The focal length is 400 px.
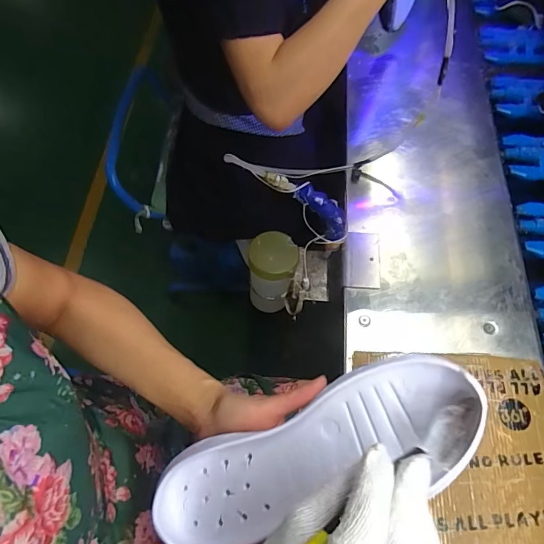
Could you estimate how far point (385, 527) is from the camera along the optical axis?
0.21 metres

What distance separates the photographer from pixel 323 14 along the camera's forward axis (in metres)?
0.45

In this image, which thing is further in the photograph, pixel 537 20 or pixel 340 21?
pixel 537 20

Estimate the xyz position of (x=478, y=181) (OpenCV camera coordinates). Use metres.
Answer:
(0.305, -0.133, 0.597)

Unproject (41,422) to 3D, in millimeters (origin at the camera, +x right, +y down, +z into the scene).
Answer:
(-139, 91, 244)

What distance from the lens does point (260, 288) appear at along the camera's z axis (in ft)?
2.02

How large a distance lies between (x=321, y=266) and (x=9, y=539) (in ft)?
1.56

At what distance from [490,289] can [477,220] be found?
4.09 inches

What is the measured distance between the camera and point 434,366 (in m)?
0.29

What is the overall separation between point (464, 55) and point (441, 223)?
0.35 metres

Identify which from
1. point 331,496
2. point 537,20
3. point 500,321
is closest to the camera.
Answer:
point 331,496

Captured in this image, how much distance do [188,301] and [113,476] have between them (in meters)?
0.94

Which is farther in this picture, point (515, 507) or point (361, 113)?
point (361, 113)

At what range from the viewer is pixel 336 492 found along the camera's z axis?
245 millimetres

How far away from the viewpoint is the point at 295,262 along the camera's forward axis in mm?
567

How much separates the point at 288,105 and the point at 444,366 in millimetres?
346

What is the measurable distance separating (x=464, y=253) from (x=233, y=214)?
494 millimetres

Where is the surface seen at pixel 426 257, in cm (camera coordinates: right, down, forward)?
(21.0, -2.0, 55.0)

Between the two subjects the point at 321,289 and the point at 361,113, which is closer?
the point at 321,289

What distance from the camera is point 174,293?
4.384ft

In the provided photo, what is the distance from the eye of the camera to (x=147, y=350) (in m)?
0.40

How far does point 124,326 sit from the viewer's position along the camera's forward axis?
41.3 cm

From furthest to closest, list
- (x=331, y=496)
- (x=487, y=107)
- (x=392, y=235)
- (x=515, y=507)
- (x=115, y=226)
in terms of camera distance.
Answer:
1. (x=115, y=226)
2. (x=487, y=107)
3. (x=392, y=235)
4. (x=515, y=507)
5. (x=331, y=496)
